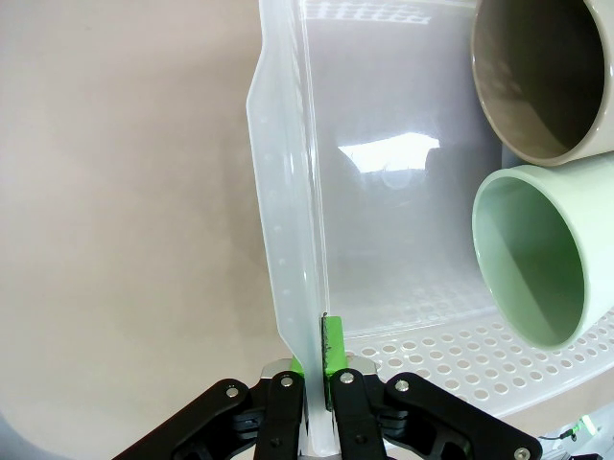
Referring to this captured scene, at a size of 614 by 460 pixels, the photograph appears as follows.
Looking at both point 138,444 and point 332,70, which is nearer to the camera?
point 138,444

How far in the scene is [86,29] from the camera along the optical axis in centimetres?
13.7

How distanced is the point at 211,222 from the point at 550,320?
19.0cm

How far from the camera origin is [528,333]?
15.1cm

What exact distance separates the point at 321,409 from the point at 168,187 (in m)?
0.13

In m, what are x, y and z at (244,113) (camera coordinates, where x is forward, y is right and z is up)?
(0.167, -0.028, 0.063)

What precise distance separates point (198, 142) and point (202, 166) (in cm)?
1.3

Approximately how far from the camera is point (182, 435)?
7.6 cm

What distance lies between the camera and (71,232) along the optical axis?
17.3 cm

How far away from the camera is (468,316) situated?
0.724 ft

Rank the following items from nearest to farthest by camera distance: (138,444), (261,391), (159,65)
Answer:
1. (138,444)
2. (261,391)
3. (159,65)

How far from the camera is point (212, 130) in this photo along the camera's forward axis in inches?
6.56

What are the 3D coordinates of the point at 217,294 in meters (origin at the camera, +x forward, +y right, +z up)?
(0.196, -0.048, -0.033)

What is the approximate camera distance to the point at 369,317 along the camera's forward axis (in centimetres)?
21.5

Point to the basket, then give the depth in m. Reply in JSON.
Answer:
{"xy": [289, 239], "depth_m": 0.097}

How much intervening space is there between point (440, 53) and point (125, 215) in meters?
0.20

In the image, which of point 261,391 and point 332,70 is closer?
point 261,391

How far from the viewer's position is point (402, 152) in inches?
7.18
